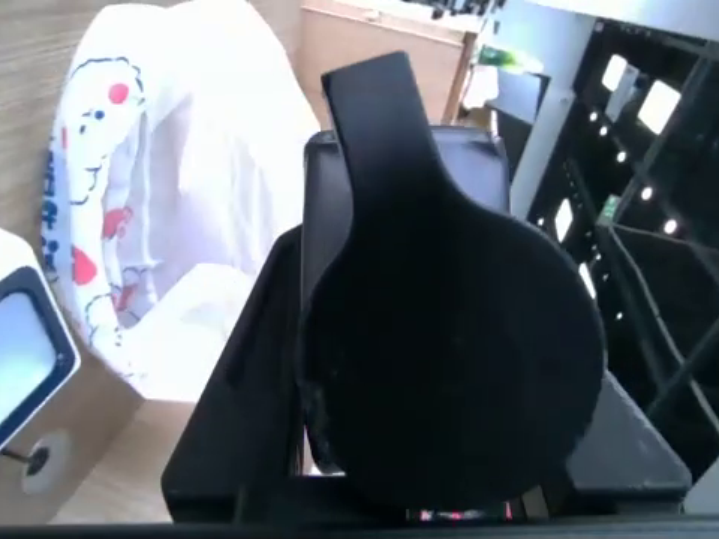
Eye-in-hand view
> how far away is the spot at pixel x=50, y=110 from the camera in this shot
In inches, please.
12.3 in
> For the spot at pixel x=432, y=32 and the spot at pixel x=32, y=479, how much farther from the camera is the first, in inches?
12.3 in
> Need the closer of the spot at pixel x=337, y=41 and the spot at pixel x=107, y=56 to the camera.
the spot at pixel x=107, y=56
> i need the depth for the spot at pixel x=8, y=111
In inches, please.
11.1 in
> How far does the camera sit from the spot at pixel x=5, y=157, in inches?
11.5 in
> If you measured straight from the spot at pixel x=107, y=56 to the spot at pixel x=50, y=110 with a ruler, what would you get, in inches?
2.2 in
